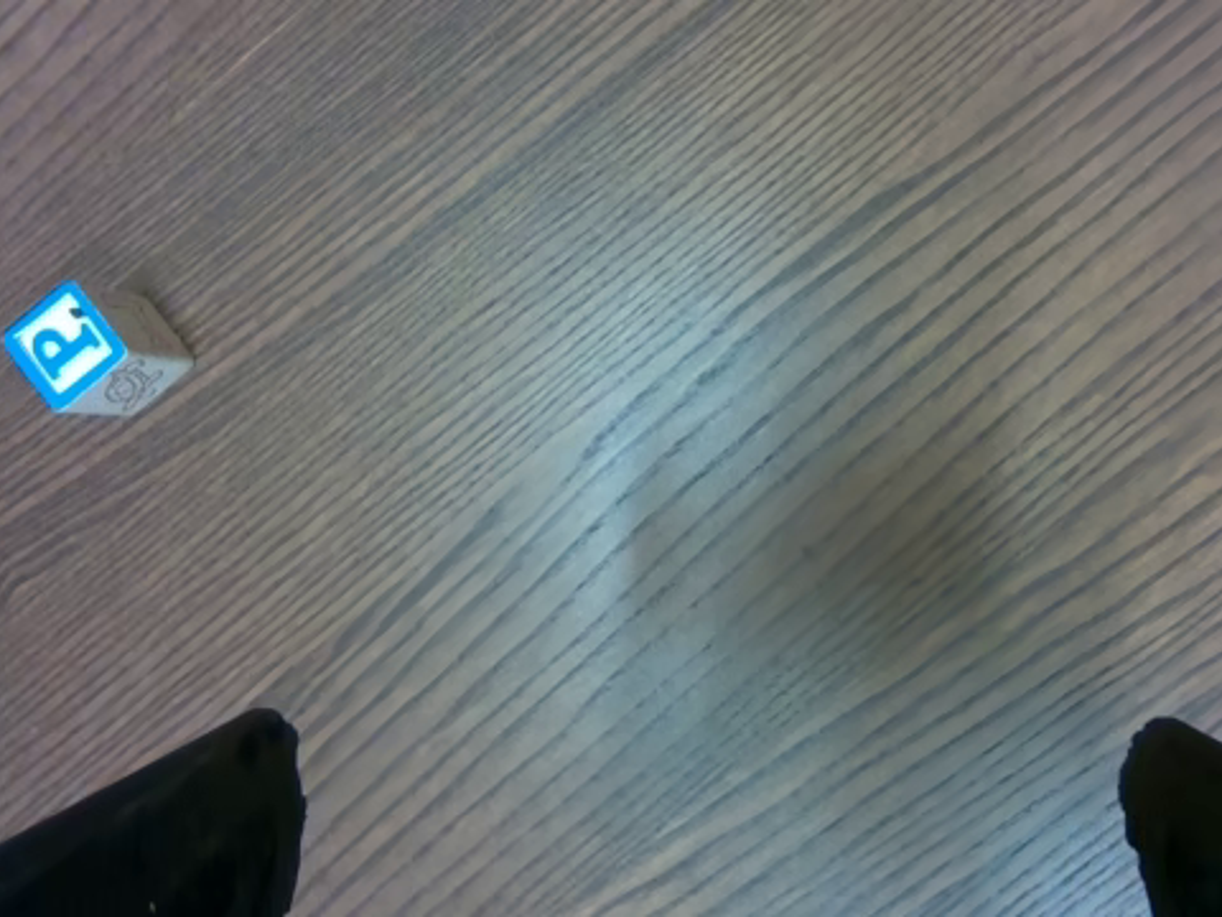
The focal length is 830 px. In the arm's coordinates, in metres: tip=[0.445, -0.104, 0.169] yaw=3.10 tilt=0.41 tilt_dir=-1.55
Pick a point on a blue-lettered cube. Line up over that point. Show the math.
Blue-lettered cube: pixel (95, 347)
Spot straight below the gripper: (748, 553)
Error right in the image ≈ -0.199 m
Error up in the image ≈ 0.062 m
Image right, in the arm's axes = (cos(yaw), sin(yaw)) = (cos(3.10), sin(3.10)) = (-0.999, 0.042)
Image up, in the arm's axes = (-sin(yaw), cos(yaw)) = (-0.042, -0.999)
Move = error right * image right + error up * image up = -0.199 * (-0.999, 0.042) + 0.062 * (-0.042, -0.999) = (0.196, -0.070) m
Goal = tip + move = (0.445, -0.104) + (0.196, -0.070) = (0.641, -0.174) m
Length of the move = sqrt(0.196^2 + (-0.070)^2) = 0.208 m
Lined up to begin with (within 0.02 m)? 0.208 >= 0.02, so no
